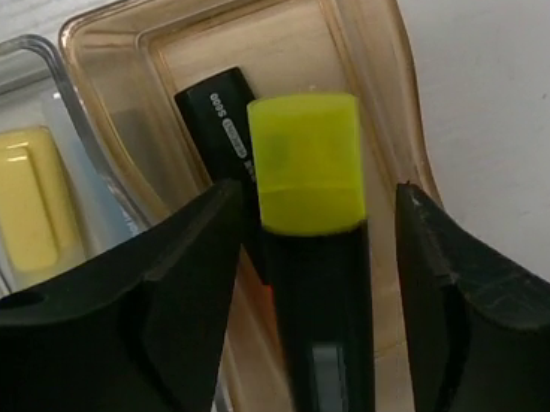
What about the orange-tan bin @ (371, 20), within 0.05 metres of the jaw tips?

no

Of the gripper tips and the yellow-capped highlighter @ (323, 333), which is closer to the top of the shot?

the gripper tips

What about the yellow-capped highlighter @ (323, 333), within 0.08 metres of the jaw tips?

yes

